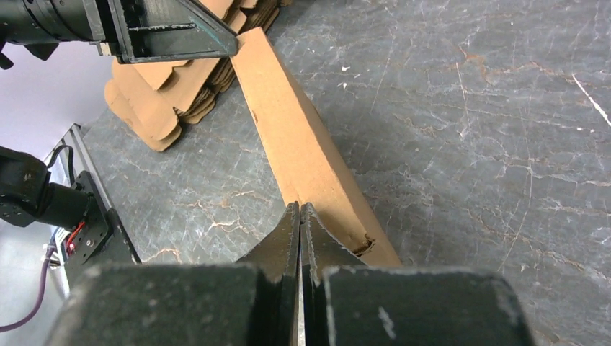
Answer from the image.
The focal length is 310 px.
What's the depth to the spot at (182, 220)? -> From the lens, the spot at (182, 220) is about 399 mm away.
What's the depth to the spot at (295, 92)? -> From the lens, the spot at (295, 92) is about 202 mm away.
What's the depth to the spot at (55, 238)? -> From the lens, the spot at (55, 238) is about 533 mm away.
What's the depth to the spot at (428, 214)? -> From the lens, the spot at (428, 214) is about 255 mm away.
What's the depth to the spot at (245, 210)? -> From the lens, the spot at (245, 210) is about 355 mm away.
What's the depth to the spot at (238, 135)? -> From the lens, the spot at (238, 135) is about 411 mm away.
